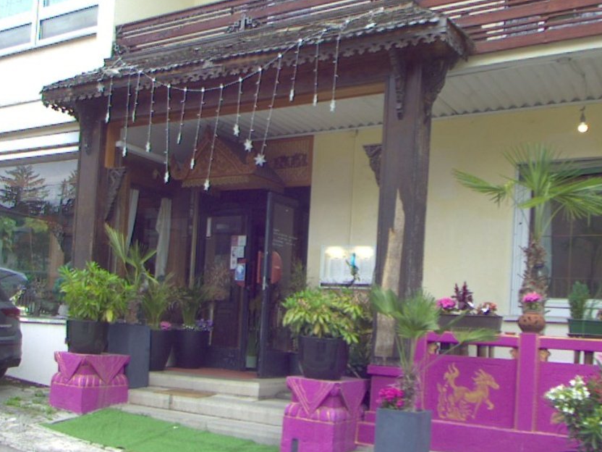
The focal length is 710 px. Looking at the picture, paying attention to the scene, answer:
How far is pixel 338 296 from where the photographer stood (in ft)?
22.9

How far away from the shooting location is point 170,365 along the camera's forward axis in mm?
9441

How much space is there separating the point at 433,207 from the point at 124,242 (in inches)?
143

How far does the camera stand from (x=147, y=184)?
31.3 ft

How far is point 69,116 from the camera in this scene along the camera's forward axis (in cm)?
918

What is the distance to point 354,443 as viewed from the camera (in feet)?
20.0

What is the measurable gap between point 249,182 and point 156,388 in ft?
8.50

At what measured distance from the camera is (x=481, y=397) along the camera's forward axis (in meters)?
5.98

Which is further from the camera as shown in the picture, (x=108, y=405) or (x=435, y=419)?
(x=108, y=405)

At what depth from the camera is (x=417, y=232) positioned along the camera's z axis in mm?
6480

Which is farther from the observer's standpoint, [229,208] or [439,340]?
[229,208]

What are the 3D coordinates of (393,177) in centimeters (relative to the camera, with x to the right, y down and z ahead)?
(82, -40, 653)

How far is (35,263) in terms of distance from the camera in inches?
1012

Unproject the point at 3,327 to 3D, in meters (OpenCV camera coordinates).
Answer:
(-3.45, 1.12, 8.08)

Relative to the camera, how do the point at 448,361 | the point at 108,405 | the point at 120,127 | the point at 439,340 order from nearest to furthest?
1. the point at 439,340
2. the point at 448,361
3. the point at 108,405
4. the point at 120,127

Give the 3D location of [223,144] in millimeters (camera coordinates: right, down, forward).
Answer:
(-936, -921, 8658)

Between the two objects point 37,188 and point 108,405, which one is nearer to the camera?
point 108,405

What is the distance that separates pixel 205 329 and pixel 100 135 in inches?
105

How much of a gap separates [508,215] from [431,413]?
2.58 m

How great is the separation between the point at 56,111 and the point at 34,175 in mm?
1167

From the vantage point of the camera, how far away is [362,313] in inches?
244

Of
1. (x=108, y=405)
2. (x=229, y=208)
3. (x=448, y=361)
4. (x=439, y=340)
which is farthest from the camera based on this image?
(x=229, y=208)

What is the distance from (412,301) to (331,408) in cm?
110
